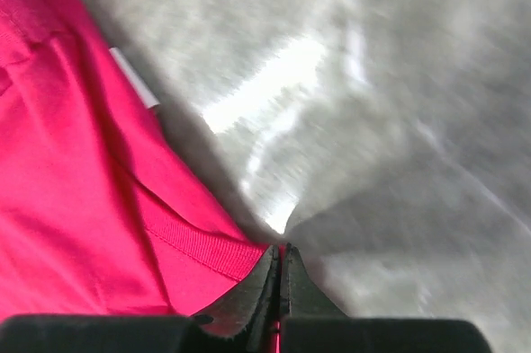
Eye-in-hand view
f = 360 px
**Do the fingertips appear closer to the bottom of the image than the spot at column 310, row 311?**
No.

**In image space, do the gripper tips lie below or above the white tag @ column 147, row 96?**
Below.

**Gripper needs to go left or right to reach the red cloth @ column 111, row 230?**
Left.

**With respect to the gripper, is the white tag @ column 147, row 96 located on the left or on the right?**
Left.

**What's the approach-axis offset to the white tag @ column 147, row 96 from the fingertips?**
Roughly 4.3 centimeters.

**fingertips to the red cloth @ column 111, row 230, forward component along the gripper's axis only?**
Roughly 2.2 centimeters.

